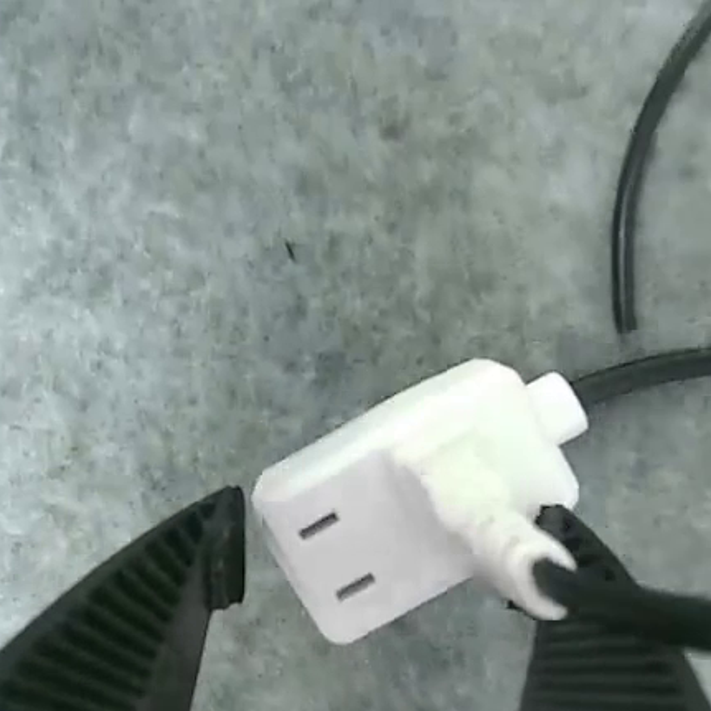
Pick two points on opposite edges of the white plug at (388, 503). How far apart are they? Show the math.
Physical size ≈ 4.8 cm
Edges: (263, 518), (576, 482)
Size in the image = √((576 − 263)² + (518 − 482)²) = 315 px
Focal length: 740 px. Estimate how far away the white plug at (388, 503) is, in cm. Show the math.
Depth = focal length × physical size ÷ size in the image = 740 × 4.8 ÷ 315 = 11.3 cm
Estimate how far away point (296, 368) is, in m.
0.139
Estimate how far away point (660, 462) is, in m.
0.131
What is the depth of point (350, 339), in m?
0.136
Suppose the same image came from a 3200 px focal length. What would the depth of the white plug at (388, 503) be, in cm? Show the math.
Depth = focal length × physical size ÷ size in the image = 3200 × 4.8 ÷ 315 = 48.8 cm
